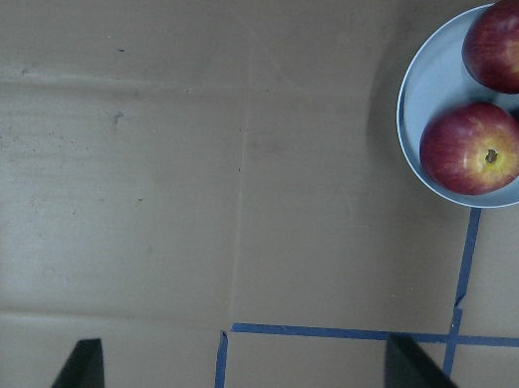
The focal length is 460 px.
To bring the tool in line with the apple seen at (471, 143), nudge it right.
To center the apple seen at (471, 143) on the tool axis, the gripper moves 200 mm to the right and 67 mm up.
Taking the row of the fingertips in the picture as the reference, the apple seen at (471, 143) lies above it.
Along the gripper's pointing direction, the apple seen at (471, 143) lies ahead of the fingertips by 223 mm.
